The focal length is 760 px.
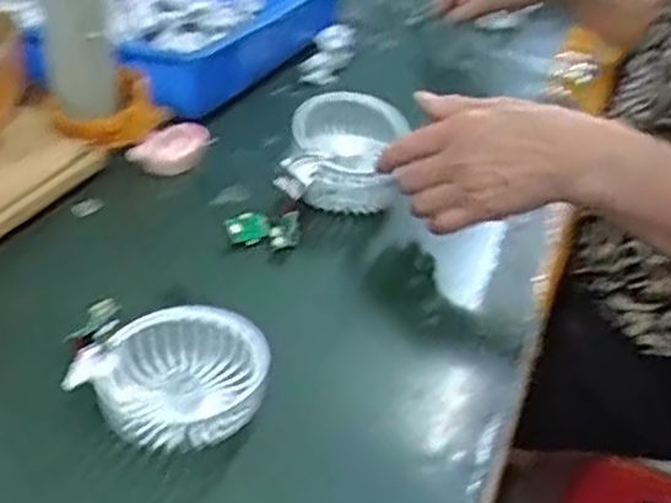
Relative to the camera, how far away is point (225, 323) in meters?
0.451

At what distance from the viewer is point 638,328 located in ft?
2.197

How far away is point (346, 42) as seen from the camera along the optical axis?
31.14 inches

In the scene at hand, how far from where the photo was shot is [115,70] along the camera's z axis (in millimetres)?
627

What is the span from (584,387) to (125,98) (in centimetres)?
50.7

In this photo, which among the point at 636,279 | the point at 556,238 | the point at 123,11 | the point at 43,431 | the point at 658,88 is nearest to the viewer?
the point at 43,431

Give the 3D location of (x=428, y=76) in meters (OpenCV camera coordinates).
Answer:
(0.115, -0.216, 0.941)

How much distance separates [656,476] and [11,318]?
0.620m

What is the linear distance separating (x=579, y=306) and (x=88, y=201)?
444 millimetres

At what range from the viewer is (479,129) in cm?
49.8

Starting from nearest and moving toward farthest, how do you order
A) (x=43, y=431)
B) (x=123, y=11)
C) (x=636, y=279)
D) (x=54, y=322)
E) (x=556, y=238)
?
1. (x=43, y=431)
2. (x=54, y=322)
3. (x=556, y=238)
4. (x=636, y=279)
5. (x=123, y=11)

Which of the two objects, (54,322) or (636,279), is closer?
(54,322)

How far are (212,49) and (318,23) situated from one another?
0.182 meters

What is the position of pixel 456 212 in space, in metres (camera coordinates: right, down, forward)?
(0.083, -0.026, 0.521)

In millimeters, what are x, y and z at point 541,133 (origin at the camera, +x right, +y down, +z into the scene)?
(131, -76, 489)

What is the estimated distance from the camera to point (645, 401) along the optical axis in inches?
27.95

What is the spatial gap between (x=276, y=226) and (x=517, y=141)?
0.181m

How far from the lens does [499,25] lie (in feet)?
3.231

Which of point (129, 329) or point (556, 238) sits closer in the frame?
point (129, 329)

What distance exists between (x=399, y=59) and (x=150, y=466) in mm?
707

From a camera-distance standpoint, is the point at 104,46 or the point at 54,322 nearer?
the point at 54,322

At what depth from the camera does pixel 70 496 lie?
1.239 ft

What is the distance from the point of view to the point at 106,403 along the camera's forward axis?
0.403 metres
